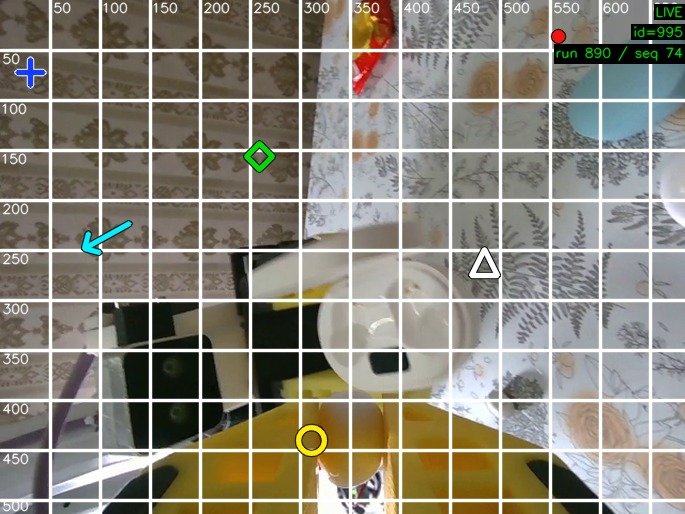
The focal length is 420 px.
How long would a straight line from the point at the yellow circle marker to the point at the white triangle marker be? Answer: about 0.284 metres
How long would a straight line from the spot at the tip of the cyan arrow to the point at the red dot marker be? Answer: about 0.648 metres
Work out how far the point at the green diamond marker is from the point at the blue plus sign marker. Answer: about 0.320 metres
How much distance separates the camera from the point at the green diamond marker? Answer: about 0.698 metres
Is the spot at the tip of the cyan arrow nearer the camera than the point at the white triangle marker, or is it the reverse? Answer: the point at the white triangle marker
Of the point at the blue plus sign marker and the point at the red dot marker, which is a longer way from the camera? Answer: the point at the blue plus sign marker
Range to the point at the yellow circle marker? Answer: about 0.071 metres
